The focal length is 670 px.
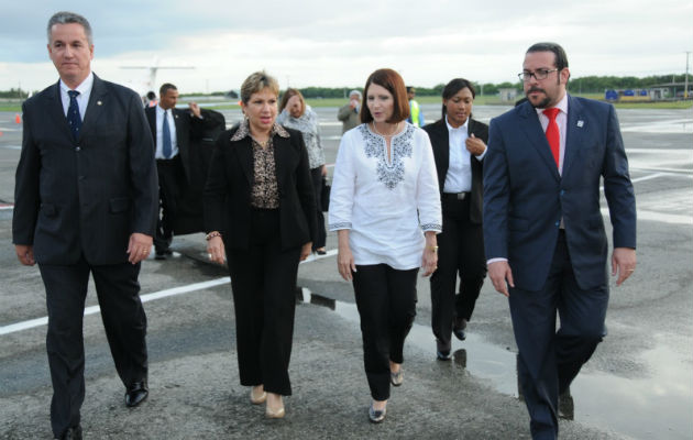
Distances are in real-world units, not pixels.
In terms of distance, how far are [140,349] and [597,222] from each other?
9.23 feet

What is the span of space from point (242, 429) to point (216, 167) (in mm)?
1527

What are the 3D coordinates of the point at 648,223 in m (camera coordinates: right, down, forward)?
(4.34, 0.06, 9.66)

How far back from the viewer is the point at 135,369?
422 centimetres

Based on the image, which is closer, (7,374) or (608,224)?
(7,374)

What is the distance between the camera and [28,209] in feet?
12.7

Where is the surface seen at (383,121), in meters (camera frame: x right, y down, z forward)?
(0.22, -0.58, 3.98)

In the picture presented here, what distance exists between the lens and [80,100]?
12.7 ft

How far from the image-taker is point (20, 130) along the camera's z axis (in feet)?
128

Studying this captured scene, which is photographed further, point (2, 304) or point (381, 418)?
point (2, 304)

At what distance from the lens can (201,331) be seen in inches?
220

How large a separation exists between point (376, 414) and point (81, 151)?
225cm

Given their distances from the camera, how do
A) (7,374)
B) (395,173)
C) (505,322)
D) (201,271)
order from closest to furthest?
(395,173), (7,374), (505,322), (201,271)

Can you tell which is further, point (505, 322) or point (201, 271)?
point (201, 271)

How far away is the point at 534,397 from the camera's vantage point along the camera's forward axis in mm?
3533

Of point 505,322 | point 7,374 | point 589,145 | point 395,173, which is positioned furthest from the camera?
point 505,322

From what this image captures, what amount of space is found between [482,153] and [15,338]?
400 cm

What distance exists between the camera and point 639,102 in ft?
245

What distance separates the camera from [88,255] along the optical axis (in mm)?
3824

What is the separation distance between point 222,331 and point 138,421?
5.48 feet

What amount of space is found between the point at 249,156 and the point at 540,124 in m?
1.68

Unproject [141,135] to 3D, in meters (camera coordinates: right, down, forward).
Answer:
(-1.21, -0.50, 3.97)

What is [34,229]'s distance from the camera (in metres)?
3.91
